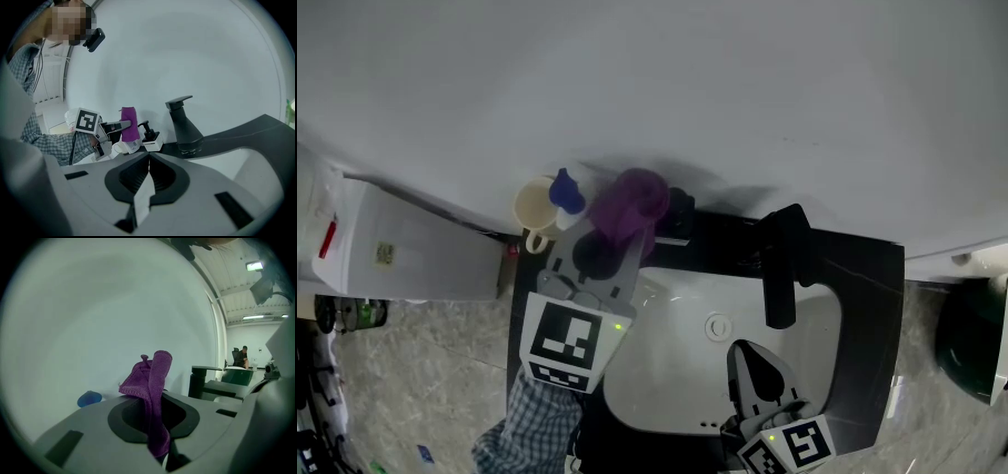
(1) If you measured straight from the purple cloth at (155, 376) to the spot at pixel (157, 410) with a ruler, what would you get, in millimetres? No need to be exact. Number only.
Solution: 45
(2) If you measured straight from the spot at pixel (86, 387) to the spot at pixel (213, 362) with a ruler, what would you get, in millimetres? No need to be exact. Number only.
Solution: 801
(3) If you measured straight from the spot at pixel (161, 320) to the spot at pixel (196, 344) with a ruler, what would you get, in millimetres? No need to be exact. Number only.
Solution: 229
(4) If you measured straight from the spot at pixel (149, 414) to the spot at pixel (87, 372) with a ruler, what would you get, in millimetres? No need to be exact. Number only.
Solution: 125
